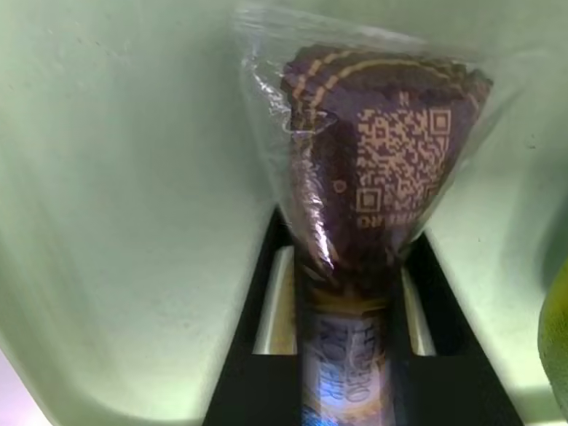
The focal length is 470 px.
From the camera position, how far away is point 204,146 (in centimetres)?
10.0

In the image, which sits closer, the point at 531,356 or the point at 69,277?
the point at 69,277

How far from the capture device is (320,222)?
0.08m

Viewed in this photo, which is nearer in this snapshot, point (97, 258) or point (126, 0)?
point (126, 0)

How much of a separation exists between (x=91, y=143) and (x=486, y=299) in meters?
0.11

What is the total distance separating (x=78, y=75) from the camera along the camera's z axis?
0.296 feet

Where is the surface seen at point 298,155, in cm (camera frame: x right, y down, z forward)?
(0.3, -1.0, 8.1)

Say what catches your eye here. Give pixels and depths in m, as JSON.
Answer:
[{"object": "tray", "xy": [44, 180], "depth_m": 0.103}, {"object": "pack", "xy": [379, 145], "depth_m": 0.077}]

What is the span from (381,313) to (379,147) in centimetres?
3.2

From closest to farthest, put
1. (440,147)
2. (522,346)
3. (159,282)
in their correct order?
(440,147) → (159,282) → (522,346)

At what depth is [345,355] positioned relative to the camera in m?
0.09

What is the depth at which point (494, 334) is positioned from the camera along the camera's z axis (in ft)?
0.47

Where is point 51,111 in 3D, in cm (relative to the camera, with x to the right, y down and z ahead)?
(-4.6, -2.0, 9.4)

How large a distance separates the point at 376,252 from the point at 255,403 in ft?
0.11

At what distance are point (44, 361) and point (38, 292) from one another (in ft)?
0.10

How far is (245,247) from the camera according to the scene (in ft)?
0.39

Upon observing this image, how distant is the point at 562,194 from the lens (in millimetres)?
111

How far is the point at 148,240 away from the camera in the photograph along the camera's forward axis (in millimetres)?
115
